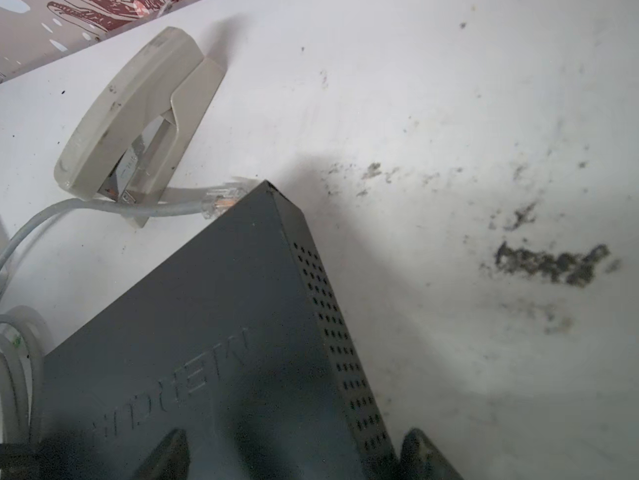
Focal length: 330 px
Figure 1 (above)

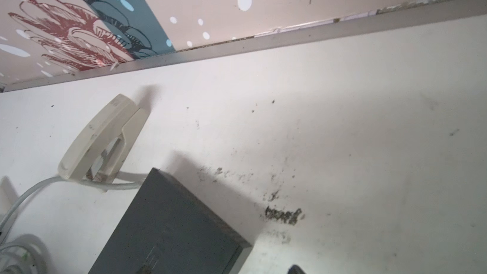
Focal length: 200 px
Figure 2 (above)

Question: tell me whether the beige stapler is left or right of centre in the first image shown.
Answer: left

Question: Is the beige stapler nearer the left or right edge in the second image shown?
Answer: left

